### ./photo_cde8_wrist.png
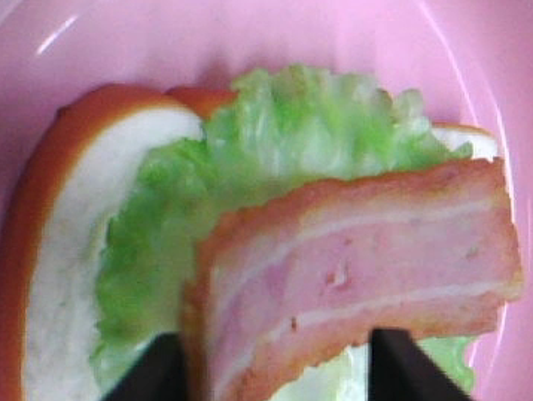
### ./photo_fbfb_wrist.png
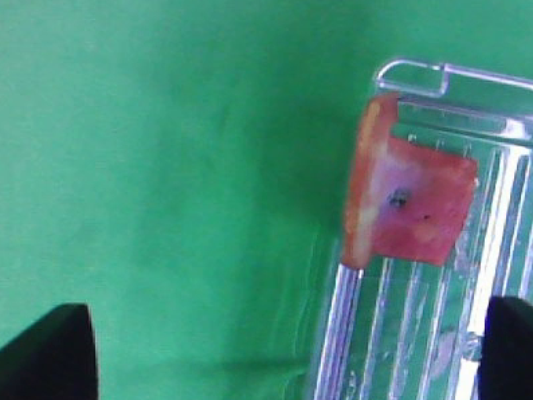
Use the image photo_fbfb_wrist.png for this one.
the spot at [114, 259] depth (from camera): 9.5 in
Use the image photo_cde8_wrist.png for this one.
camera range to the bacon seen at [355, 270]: 6.8 in
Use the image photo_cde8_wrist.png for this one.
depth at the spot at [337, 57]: 7.6 in
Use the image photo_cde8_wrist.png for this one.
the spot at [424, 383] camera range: 3.8 in
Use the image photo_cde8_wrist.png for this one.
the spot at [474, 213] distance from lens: 7.6 in
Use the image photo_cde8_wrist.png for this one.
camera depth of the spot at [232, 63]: 6.9 in
